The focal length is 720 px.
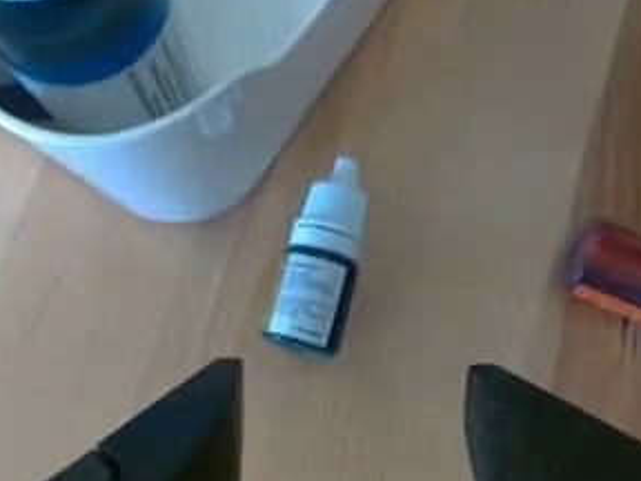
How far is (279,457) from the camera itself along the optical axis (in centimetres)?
17.4

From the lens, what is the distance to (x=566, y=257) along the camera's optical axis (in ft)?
0.613

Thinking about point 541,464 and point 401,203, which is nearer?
point 541,464

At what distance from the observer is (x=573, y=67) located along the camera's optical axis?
0.199 m

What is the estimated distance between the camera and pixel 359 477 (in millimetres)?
173

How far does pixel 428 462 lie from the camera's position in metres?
0.174

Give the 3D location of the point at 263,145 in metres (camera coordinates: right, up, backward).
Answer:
(-0.013, 0.022, -0.169)

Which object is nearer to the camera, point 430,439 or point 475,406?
point 475,406

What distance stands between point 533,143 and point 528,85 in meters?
0.017

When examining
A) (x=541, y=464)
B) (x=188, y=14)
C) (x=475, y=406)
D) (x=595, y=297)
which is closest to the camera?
(x=541, y=464)

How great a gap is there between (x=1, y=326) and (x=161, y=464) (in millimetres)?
130

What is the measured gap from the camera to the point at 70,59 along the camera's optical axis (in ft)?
0.393

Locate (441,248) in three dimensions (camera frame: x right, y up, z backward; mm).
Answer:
(31, -2, -187)

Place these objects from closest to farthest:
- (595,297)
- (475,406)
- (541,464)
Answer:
(541,464), (475,406), (595,297)

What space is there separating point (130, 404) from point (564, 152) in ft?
0.427

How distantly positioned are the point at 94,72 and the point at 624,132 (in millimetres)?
139

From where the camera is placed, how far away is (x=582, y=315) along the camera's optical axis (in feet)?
0.602

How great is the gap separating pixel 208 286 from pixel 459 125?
0.259 feet

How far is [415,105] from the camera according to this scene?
197mm

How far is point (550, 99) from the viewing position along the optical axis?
0.197m

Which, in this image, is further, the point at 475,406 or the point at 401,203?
the point at 401,203

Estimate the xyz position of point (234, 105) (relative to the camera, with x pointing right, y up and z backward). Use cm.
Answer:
(-1.5, 2.3, -12.6)
